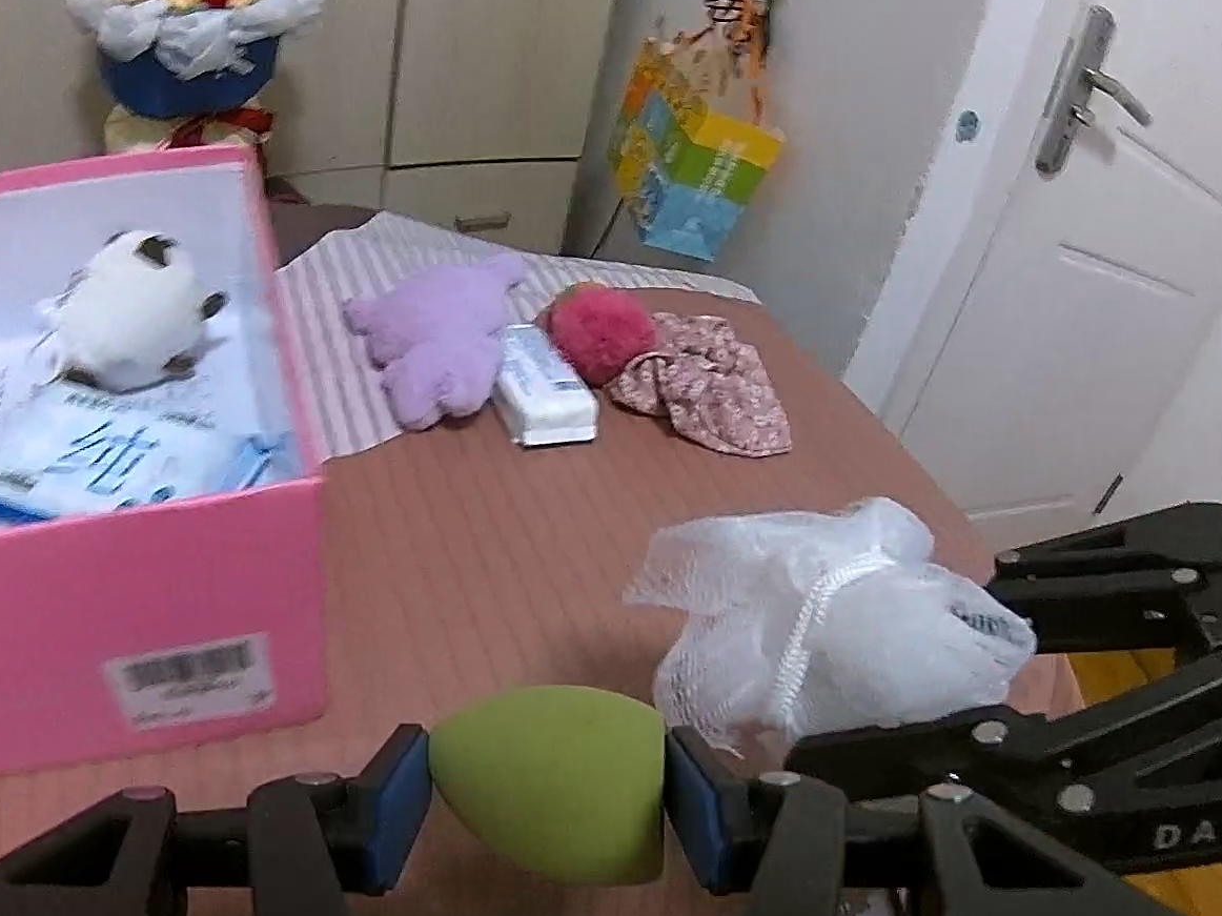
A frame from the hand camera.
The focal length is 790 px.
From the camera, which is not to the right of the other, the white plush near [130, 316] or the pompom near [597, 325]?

the white plush

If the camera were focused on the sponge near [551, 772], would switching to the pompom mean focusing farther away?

yes

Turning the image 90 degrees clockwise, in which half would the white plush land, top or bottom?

top

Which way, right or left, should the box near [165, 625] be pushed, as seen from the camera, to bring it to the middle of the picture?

right

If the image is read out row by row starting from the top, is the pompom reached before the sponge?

yes

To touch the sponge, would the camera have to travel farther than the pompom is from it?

no

